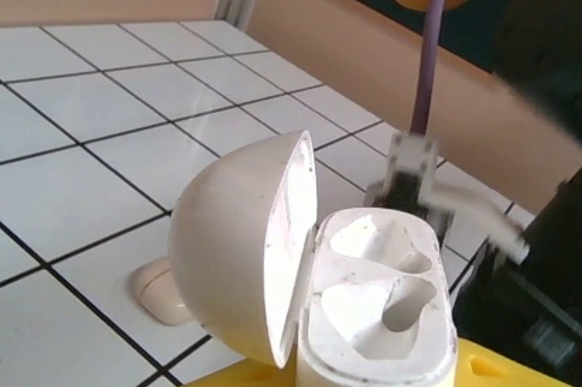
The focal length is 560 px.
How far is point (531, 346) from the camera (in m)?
0.215
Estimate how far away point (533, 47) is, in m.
0.196
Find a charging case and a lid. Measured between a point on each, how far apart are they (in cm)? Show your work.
Charging case: at (352, 291), depth ≈ 7.5 cm
Lid: at (246, 216), depth ≈ 6.8 cm
Gap across the image ≈ 1.7 cm
Depth gap = 7.5 - 6.8 = 0.7 cm
Straight-line distance = sqrt(gap across the image^2 + depth gap^2) = sqrt(1.7^2 + 0.7^2) = 1.8 cm
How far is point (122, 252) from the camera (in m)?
0.368
